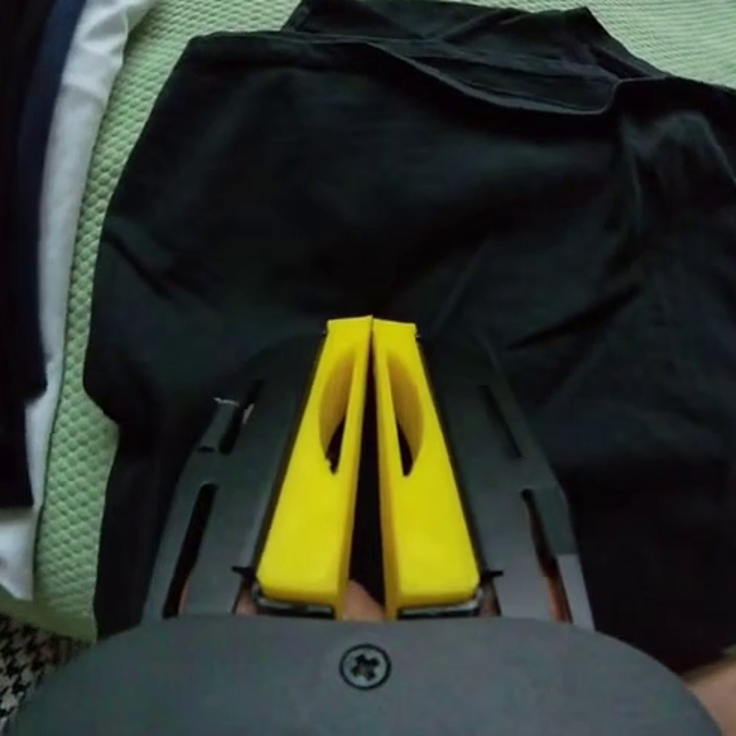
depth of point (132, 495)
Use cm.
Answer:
16.8cm
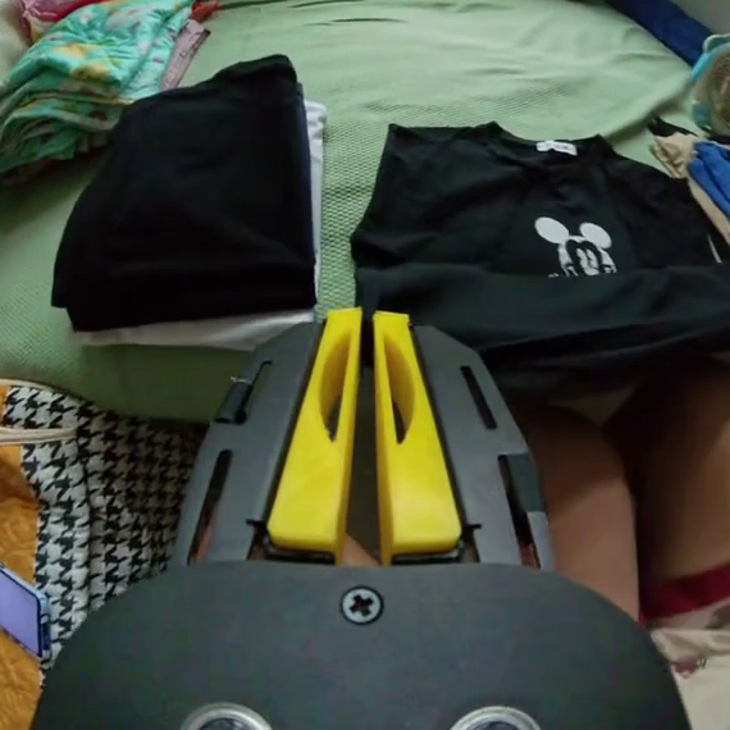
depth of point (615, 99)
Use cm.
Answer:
51.4cm
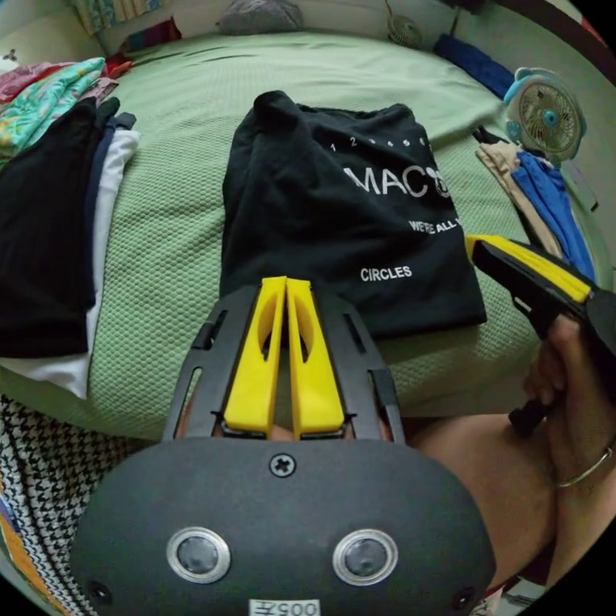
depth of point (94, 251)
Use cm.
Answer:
18.6cm
